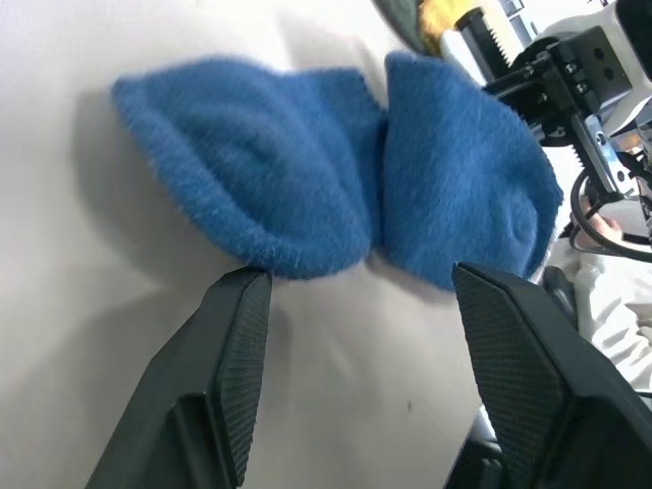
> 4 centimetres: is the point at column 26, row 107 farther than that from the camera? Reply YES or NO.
YES
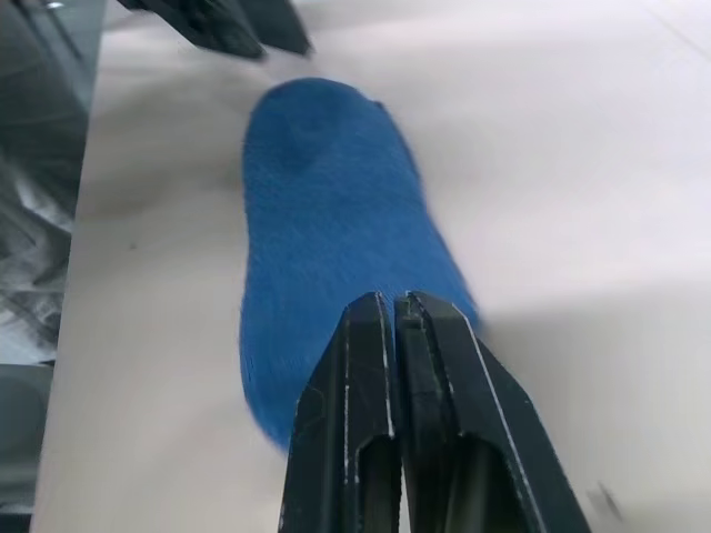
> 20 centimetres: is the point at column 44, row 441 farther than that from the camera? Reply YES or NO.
NO
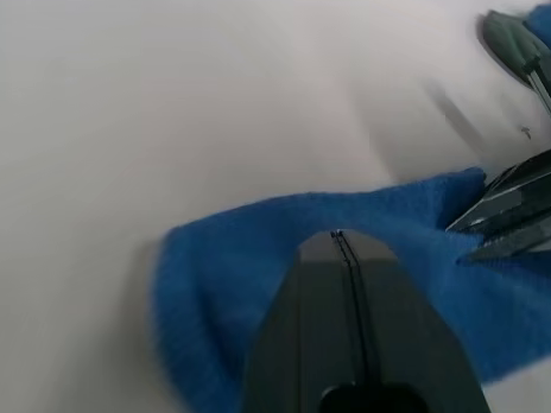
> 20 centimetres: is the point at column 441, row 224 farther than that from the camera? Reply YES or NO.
NO
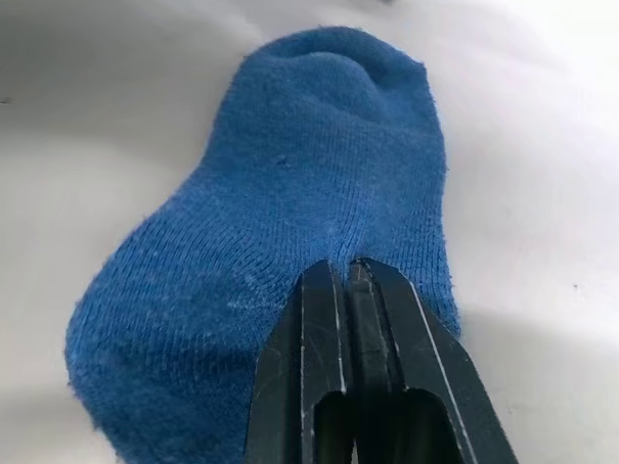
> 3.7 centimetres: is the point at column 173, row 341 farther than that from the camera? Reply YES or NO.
YES
